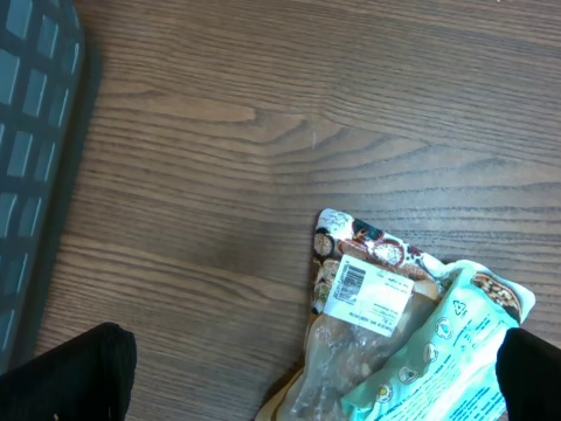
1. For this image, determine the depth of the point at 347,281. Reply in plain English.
It's roughly 9.4 in from the lens.
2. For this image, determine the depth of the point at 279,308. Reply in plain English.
It's roughly 10.9 in from the lens.
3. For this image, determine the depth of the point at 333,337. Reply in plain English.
It's roughly 9.3 in from the lens.
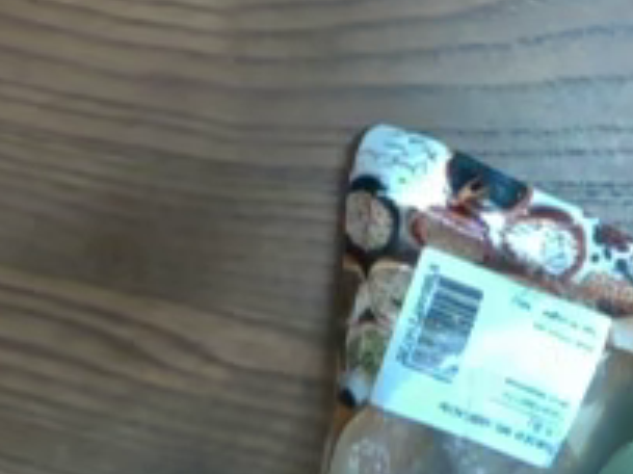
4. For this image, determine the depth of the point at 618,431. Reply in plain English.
It's roughly 9.7 in from the lens.
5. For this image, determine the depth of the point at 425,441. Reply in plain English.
It's roughly 9.6 in from the lens.
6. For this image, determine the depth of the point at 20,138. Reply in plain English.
It's roughly 11.2 in from the lens.
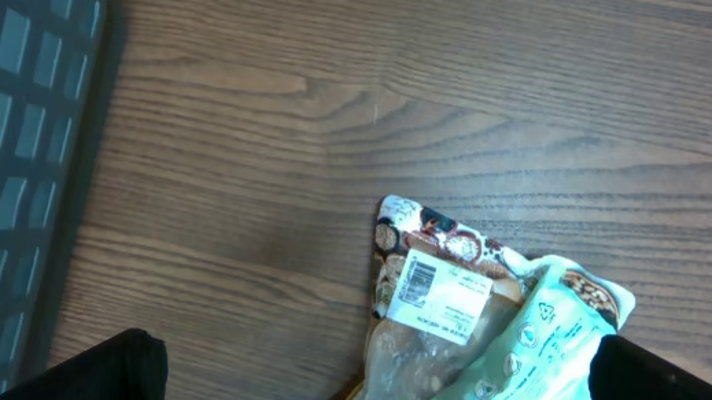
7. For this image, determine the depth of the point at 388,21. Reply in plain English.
It's roughly 11.3 in from the lens.
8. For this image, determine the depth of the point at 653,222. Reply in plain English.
It's roughly 10.4 in from the lens.
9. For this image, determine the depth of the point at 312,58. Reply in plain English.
It's roughly 11.4 in from the lens.
